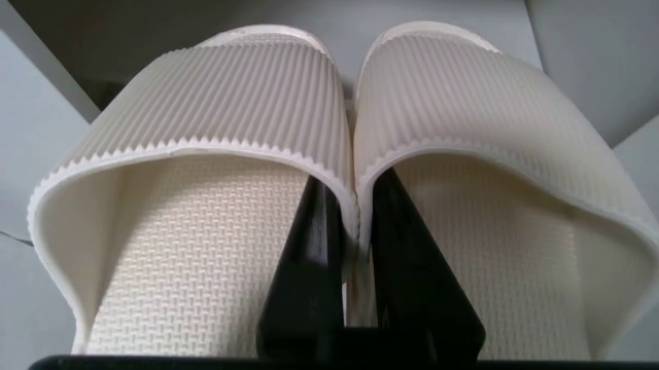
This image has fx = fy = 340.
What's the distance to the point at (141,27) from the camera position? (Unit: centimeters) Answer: 25.8 cm.
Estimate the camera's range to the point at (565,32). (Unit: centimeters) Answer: 20.1 cm.
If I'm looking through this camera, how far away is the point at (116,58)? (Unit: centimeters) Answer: 24.4 cm.
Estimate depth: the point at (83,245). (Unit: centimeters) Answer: 10.8 cm.
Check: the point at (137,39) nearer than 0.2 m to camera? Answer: No.
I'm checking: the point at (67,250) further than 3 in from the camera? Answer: Yes.
